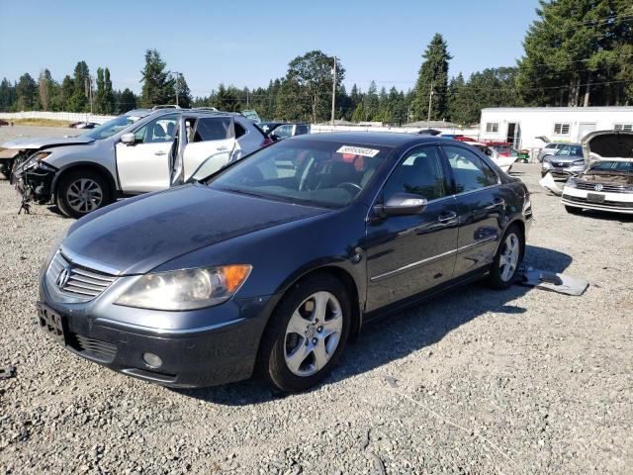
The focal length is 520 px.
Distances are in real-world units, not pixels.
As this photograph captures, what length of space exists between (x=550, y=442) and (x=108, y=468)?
2.28 metres

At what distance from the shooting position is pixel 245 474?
2.43 m

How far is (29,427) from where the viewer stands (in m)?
2.68

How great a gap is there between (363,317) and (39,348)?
2227 millimetres

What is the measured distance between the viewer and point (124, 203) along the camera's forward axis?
12.5 ft

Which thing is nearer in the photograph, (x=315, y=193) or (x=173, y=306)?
(x=173, y=306)

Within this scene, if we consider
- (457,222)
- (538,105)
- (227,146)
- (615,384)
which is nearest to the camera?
(615,384)

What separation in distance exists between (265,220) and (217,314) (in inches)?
30.1

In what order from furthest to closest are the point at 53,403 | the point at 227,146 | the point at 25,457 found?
the point at 227,146 > the point at 53,403 > the point at 25,457

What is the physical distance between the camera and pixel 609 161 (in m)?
11.8

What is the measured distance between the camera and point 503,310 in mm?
4809

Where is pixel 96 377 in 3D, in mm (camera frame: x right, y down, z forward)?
(-1356, 862, 3193)

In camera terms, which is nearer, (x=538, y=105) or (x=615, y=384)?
(x=615, y=384)

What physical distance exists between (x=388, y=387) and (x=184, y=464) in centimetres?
137

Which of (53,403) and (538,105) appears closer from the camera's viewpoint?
(53,403)

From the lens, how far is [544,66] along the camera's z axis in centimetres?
6209

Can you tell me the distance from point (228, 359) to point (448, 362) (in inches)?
67.4

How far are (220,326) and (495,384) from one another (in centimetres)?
191

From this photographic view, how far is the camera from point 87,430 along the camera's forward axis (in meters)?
2.67

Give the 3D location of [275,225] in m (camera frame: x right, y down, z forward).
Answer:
(-0.25, -0.07, 3.13)

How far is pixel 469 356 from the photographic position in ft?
12.5

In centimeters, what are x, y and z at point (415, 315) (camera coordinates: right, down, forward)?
(88, 68, 457)

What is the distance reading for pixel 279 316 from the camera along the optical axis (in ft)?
9.47
